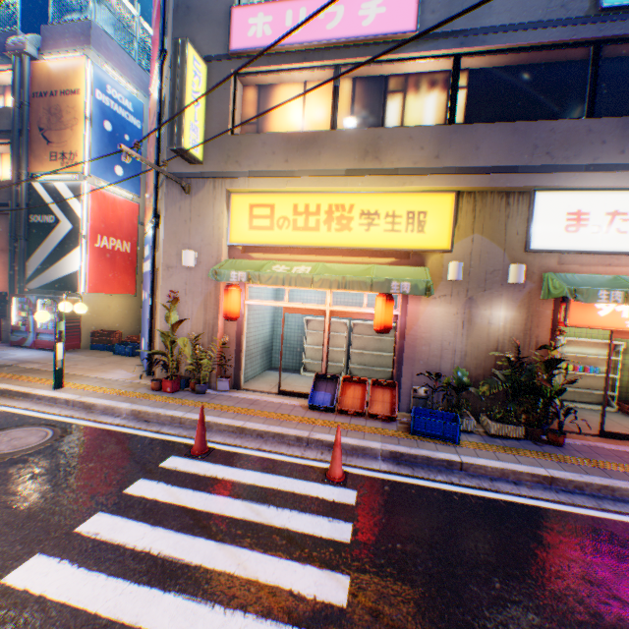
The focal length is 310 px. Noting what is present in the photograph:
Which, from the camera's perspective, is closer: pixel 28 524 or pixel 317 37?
pixel 28 524

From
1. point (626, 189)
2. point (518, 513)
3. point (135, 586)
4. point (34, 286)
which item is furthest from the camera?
point (34, 286)

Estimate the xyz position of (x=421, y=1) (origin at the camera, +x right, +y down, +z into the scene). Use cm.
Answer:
(242, -710, 713)

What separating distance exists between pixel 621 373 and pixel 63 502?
13.6 metres

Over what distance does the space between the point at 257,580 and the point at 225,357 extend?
6.03m

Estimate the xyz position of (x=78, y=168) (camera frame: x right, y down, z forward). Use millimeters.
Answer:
(-9171, -5663, 12203)

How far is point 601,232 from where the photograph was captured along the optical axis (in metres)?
6.65

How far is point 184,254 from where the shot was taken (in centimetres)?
812

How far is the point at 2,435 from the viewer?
18.8ft

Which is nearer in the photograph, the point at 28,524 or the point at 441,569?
the point at 441,569

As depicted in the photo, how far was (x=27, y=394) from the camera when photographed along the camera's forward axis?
24.6 feet

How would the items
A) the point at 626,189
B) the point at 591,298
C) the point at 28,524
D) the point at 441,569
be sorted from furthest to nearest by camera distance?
the point at 626,189 > the point at 591,298 > the point at 28,524 > the point at 441,569

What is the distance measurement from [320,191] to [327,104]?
2.41 metres

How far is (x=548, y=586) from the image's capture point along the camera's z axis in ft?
10.9

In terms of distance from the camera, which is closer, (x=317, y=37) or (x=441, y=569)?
(x=441, y=569)

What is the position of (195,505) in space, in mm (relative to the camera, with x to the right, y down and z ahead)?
(-1594, 2552, 4199)

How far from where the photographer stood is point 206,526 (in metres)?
3.85

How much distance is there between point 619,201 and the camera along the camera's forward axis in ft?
21.5

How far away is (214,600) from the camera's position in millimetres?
2930

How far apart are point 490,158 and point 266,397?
304 inches

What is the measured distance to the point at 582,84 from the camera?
7.09 metres

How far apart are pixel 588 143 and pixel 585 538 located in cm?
724

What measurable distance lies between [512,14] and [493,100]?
1.55 metres
